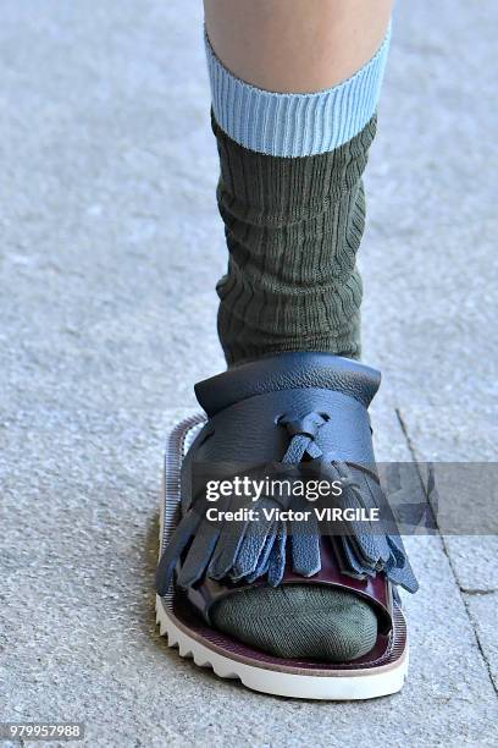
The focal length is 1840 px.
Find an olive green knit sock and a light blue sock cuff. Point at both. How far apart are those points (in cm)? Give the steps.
Olive green knit sock: pixel (293, 314), depth ≈ 101.0 cm
Light blue sock cuff: pixel (295, 109), depth ≈ 95.5 cm
Gap across the image ≈ 10.4 cm
Depth gap = 101.0 − 95.5 = 5.5 cm
Total distance = √(gap across the image² + depth gap²) = √(10.4² + 5.5²) = 11.8 cm
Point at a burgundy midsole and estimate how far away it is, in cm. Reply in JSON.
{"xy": [265, 660], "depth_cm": 91.7}
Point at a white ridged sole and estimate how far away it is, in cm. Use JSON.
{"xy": [263, 671], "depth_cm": 91.5}
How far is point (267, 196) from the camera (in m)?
0.98
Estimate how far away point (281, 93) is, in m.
0.95
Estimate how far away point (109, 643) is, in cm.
95.5
